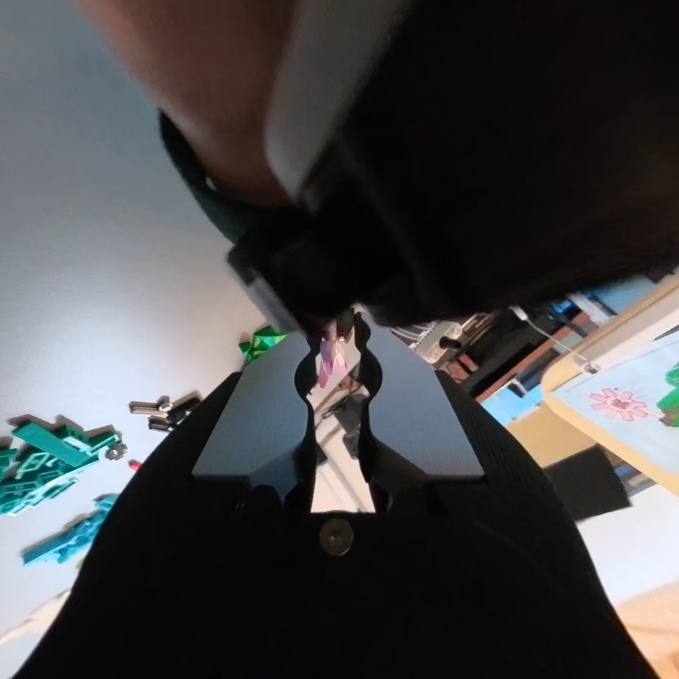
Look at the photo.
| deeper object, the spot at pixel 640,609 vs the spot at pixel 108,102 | spot at pixel 640,609 |
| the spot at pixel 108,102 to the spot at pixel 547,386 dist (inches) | 15.2 |
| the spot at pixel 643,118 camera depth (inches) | 1.0 |
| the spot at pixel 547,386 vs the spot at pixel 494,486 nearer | spot at pixel 494,486 |
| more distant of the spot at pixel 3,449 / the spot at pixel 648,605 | spot at pixel 648,605 |
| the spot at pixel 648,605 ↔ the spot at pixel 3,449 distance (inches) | 176.9 |
